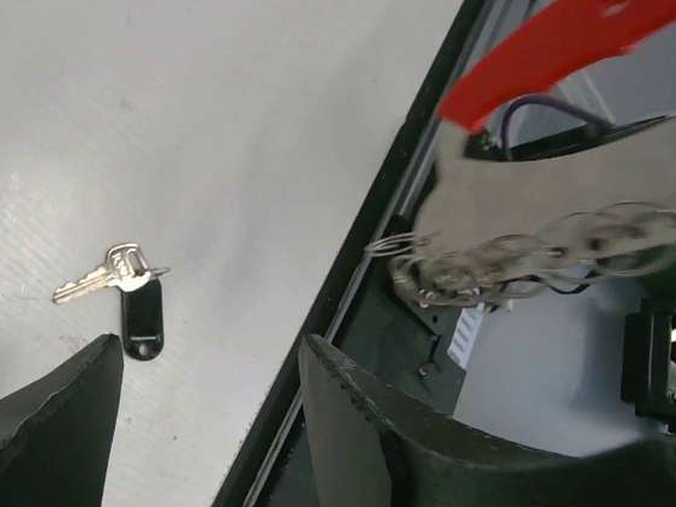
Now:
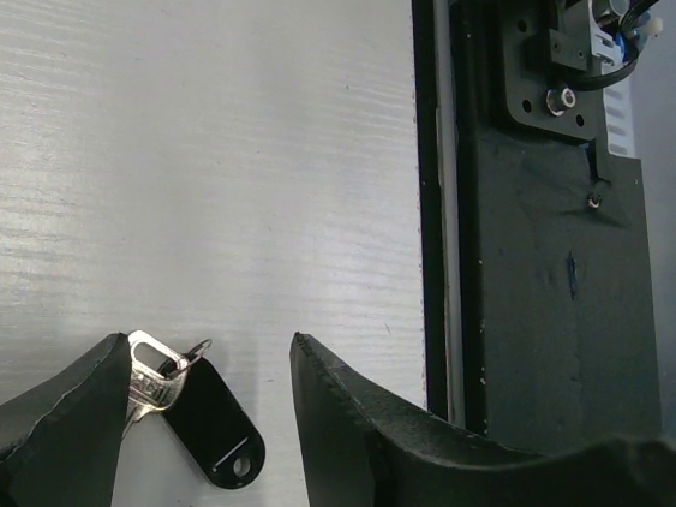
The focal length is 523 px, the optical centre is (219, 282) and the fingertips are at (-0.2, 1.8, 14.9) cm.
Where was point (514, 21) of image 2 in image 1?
[419, 244]
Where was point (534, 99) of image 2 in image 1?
[411, 290]
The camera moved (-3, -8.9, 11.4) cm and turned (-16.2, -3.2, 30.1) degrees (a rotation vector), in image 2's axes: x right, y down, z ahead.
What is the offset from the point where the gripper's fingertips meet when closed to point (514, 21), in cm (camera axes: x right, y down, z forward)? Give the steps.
In image 1: (419, 244)
Lens distortion: small
Without the rotation = (419, 244) rotated by (16.2, 3.2, -30.1) degrees = (380, -26)
Parallax in x = 380 - 514 = -134 px
Pixels from centre = 380 - 219 = 161 px
Depth = (focal length * move right - pixels from centre * move ahead) / parallax = (523 * (-3) - 161 * 11.4) / (-134) = (-1569 - 1835.4) / (-134) = -3404.4 / (-134) = 25.4 cm
Right of the camera ~ 14.6 cm
Down from the camera ~ -12.9 cm
Offset = (right, down, depth) - fingertips = (14.6, -12.9, 25.4) - (-0.2, 1.8, 14.9) = (14.8, -14.7, 10.5) cm
If I closed now, would that point be between the fingertips? no
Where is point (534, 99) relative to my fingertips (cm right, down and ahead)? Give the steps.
In image 1: (411, 290)
Lens distortion: small
Without the rotation = (411, 290) rotated by (16.2, 3.2, -30.1) degrees = (393, 28)
Parallax in x = 393 - 534 = -141 px
Pixels from centre = 393 - 219 = 174 px
Depth = (focal length * move right - pixels from centre * move ahead) / parallax = (523 * (-3) - 174 * 11.4) / (-141) = (-1569 - 1983.6) / (-141) = -3552.6 / (-141) = 25.2 cm
Right of the camera ~ 15.4 cm
Down from the camera ~ -9.0 cm
Offset = (right, down, depth) - fingertips = (15.4, -9.0, 25.2) - (-0.2, 1.8, 14.9) = (15.6, -10.8, 10.3) cm
If I closed now, would that point be between the fingertips? no
